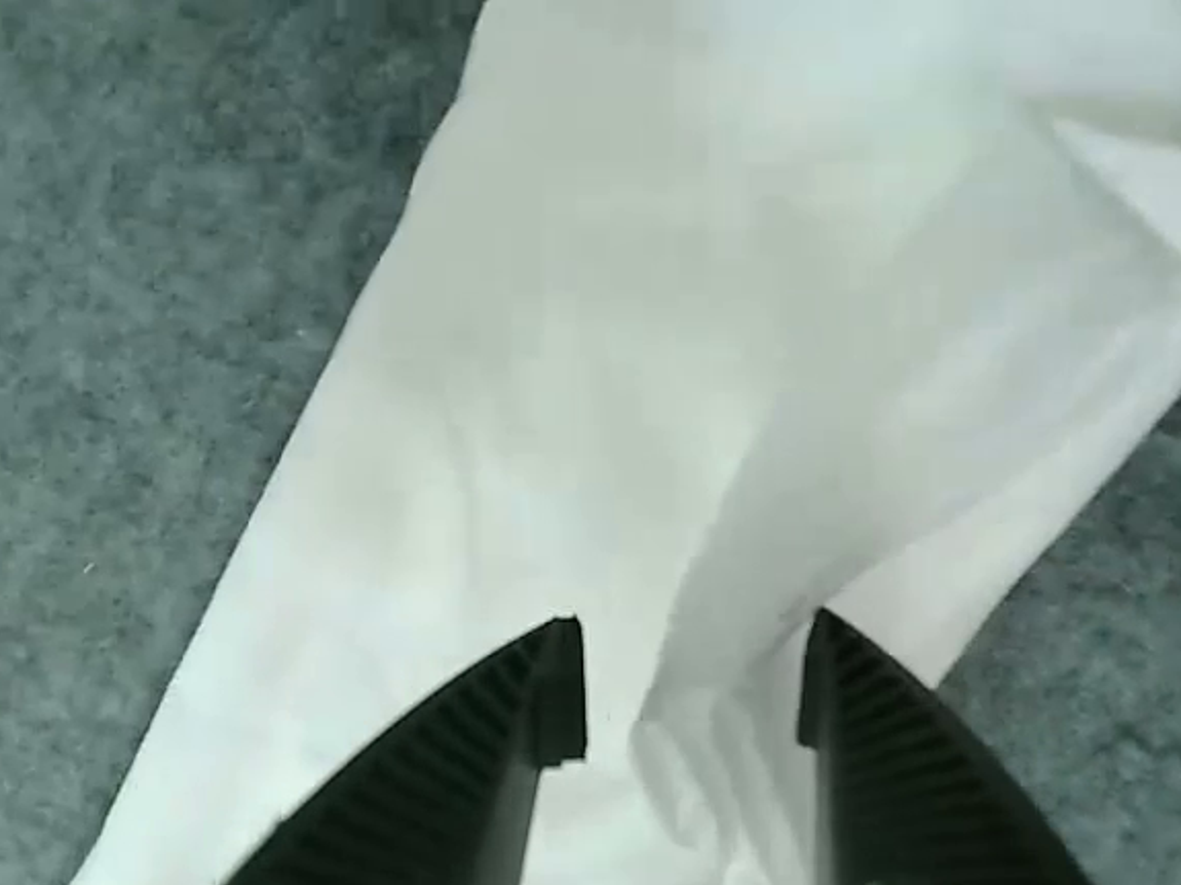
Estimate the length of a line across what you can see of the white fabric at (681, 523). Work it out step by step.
Actual size ≈ 12.9 cm
Edges: (333, 357), (955, 655)
Apparent size = sqrt((955 - 333)^2 + (655 - 357)^2) = 690 px
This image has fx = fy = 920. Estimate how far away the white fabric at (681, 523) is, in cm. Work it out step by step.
Depth = focal length * actual size / apparent size = 920 * 12.9 / 690 = 17.2 cm
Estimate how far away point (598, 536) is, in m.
0.174
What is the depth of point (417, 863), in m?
0.087
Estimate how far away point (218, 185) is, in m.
0.163
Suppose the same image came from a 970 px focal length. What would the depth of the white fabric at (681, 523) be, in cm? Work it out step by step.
Depth = focal length * actual size / apparent size = 970 * 12.9 / 690 = 18.1 cm
